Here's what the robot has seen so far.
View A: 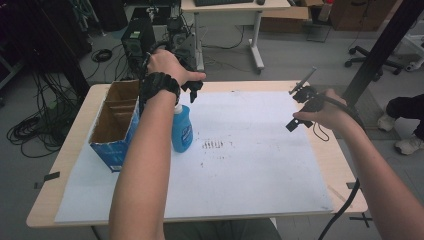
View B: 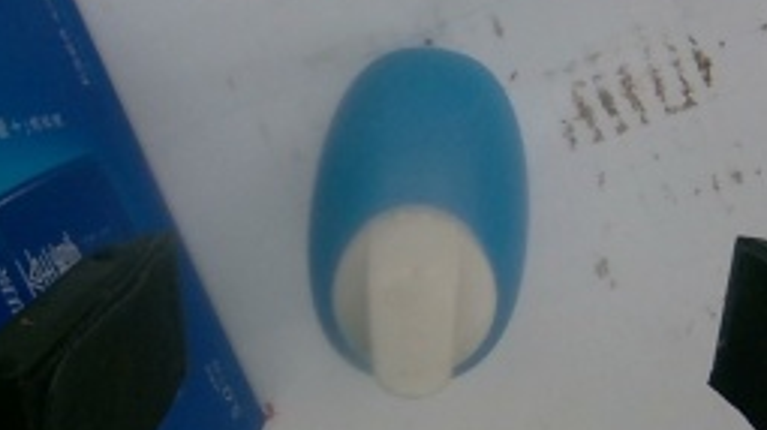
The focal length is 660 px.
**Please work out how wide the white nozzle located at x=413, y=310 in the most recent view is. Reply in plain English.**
It's about 0.032 m across.

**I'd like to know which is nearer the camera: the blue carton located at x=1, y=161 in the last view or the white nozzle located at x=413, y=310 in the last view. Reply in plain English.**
The white nozzle, by the look of it.

